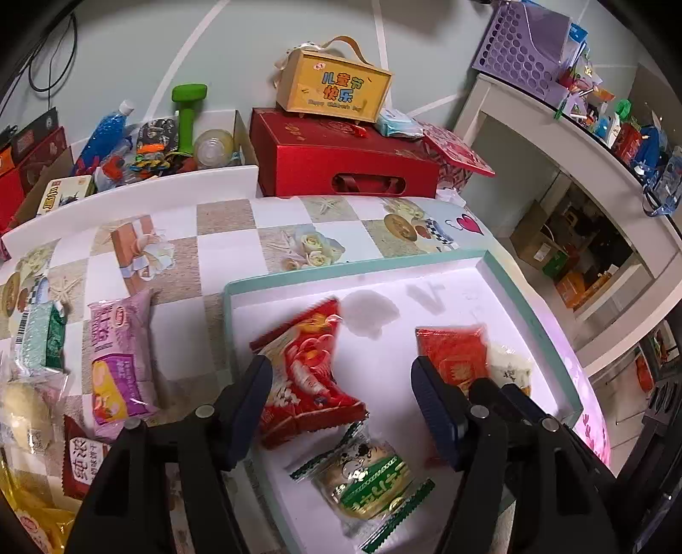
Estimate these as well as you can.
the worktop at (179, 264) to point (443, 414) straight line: 22.5 cm
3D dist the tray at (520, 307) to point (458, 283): 8.3 cm
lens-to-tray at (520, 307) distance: 24.8 cm
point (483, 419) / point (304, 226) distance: 24.4 cm
